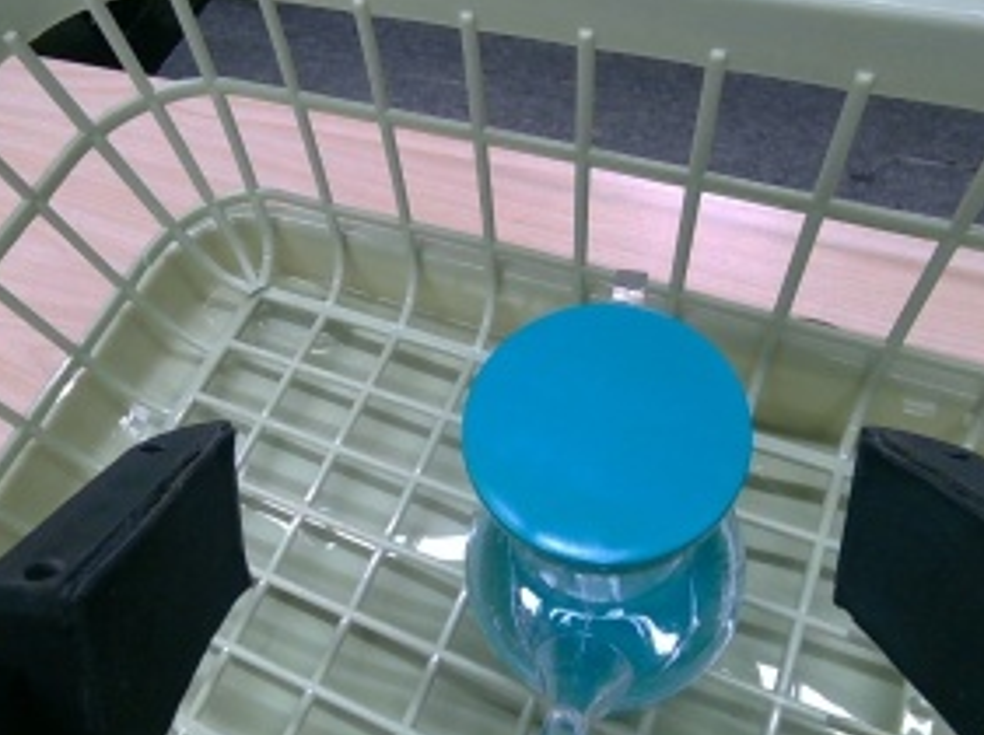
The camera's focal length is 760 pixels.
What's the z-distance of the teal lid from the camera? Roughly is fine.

108 mm

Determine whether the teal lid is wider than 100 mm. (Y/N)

N

